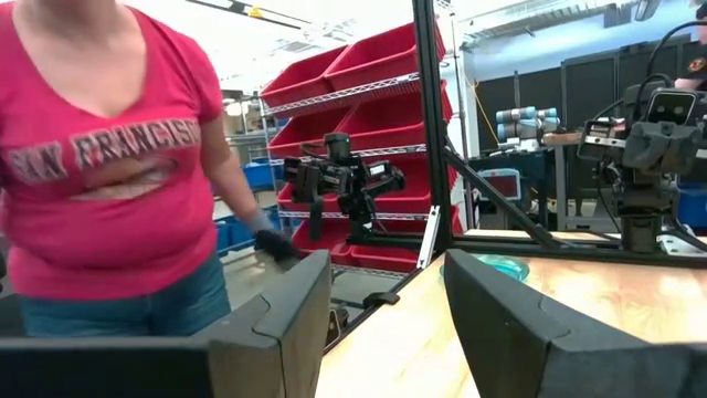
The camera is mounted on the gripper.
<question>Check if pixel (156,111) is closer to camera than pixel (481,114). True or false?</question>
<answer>true</answer>
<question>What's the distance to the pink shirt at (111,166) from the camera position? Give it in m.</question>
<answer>0.542</answer>
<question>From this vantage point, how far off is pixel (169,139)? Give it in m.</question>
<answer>0.590</answer>
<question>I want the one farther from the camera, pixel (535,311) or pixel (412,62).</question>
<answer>pixel (412,62)</answer>
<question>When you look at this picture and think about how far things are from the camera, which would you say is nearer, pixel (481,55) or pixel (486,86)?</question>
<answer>pixel (486,86)</answer>
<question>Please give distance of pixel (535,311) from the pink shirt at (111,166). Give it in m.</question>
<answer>0.629</answer>
